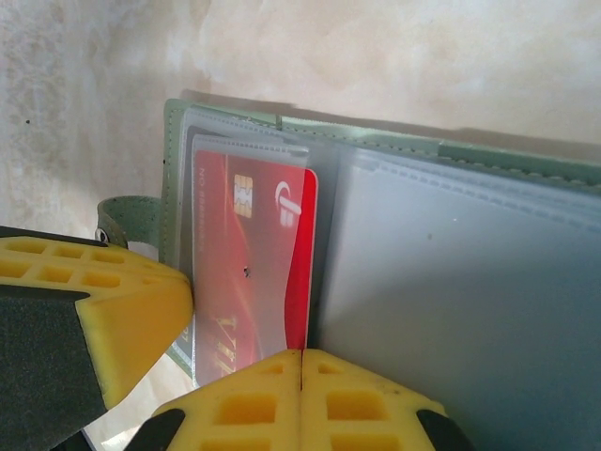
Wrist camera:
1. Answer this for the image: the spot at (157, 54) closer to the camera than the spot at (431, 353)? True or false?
False
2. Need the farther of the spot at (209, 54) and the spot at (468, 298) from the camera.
spot at (209, 54)
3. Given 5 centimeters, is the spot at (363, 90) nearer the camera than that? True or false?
False
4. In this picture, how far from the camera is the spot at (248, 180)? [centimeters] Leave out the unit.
10.3
